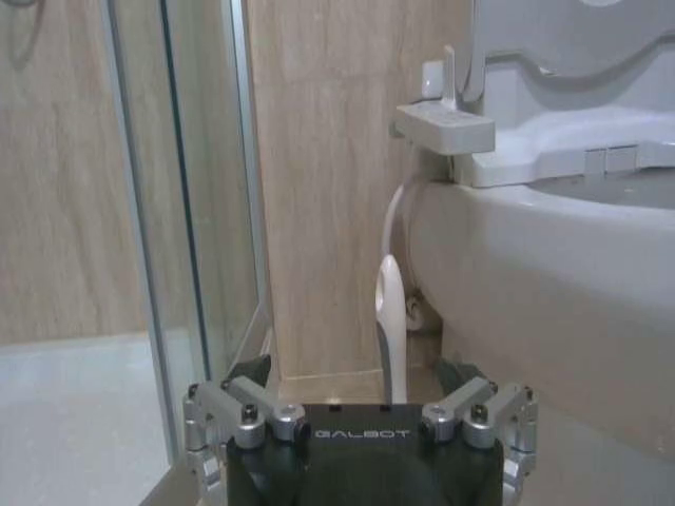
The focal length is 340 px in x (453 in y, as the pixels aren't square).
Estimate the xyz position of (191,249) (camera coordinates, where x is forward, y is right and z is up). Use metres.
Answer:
(0.500, -0.217, 0.006)

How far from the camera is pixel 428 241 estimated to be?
65.4 centimetres

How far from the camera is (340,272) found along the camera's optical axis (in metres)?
0.925

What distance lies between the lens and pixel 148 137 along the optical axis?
16.96 inches

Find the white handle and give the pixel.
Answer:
(390,317)

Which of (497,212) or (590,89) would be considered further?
(590,89)

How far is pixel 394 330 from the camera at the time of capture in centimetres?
26.6

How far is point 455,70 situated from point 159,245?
506 millimetres

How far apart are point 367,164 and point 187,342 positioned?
54.3cm

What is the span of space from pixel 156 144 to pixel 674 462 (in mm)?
667

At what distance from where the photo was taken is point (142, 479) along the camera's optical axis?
592 millimetres

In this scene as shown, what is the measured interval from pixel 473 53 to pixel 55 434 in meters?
0.957

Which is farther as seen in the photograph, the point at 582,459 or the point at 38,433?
the point at 38,433

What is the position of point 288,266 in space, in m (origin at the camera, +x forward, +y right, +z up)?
(0.919, -0.137, -0.022)

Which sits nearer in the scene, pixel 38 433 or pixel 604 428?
pixel 604 428

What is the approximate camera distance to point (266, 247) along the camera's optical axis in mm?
869

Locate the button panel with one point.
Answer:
(444, 125)

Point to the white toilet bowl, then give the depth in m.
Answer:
(548, 296), 0.386 m

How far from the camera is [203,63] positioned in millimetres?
660

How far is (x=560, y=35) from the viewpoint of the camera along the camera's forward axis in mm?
507
